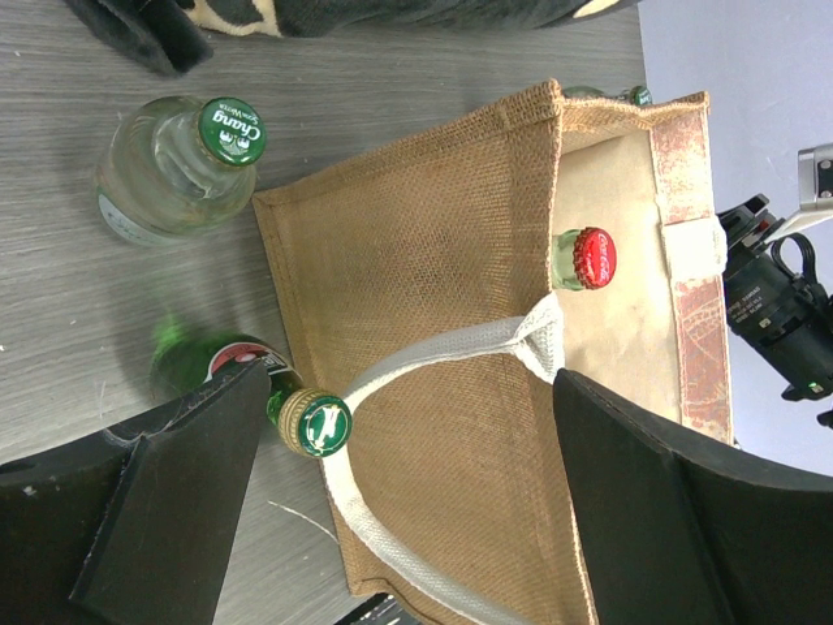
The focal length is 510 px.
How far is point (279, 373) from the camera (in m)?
0.24
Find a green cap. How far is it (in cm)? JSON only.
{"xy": [232, 130], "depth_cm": 19.7}
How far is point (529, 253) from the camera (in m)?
0.20
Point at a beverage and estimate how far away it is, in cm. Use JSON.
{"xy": [175, 172], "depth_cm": 21.4}
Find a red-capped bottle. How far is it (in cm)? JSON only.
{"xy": [582, 253], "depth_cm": 22.2}
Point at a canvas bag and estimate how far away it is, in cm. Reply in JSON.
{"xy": [414, 241], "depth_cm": 27.0}
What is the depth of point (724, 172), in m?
0.75
